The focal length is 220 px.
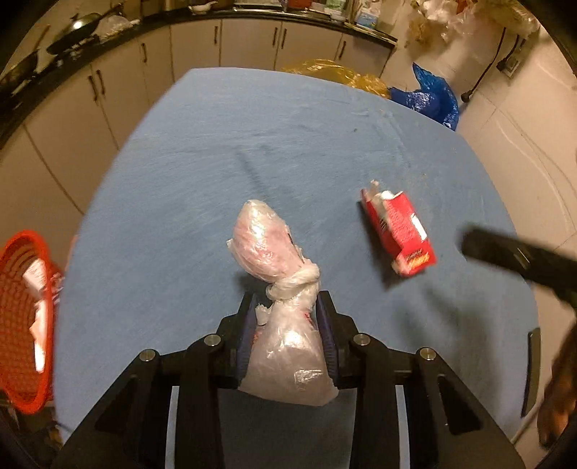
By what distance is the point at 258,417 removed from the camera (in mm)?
113

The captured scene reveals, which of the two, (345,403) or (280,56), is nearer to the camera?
(345,403)

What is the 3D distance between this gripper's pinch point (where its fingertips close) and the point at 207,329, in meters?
0.06

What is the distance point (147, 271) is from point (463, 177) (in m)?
0.48

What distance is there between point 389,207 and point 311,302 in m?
0.10

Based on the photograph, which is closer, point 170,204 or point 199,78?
point 170,204

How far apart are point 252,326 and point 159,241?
0.11 meters

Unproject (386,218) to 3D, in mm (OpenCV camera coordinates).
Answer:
(76, -17, 159)

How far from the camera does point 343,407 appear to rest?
12.4 cm

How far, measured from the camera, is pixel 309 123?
26.6 cm

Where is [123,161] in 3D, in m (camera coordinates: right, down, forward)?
(-0.181, -0.089, 0.186)

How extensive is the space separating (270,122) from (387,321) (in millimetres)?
253

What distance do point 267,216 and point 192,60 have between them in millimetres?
1629

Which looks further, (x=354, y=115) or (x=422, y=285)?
(x=354, y=115)

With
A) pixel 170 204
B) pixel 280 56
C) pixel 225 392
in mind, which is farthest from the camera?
pixel 280 56

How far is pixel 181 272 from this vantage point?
5.89 inches

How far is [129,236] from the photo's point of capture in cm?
15.2

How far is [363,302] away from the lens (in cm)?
16.5

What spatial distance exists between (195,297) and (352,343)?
0.367 ft

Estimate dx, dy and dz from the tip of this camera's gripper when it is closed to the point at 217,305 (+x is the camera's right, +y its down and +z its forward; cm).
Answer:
(-4.8, 1.0, 1.4)

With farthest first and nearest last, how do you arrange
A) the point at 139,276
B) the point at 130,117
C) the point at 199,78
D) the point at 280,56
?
the point at 280,56, the point at 130,117, the point at 199,78, the point at 139,276

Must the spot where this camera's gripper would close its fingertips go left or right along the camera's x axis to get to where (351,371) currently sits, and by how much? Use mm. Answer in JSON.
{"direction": "right", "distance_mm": 23}

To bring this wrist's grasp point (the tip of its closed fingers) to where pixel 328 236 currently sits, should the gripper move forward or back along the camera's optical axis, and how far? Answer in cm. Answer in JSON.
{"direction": "forward", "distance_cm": 5.7}

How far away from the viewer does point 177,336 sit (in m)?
0.13

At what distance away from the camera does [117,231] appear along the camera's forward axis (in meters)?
0.15

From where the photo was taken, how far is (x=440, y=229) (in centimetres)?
22.3

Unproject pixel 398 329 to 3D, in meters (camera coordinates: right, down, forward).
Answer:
(0.092, 0.074, 0.158)
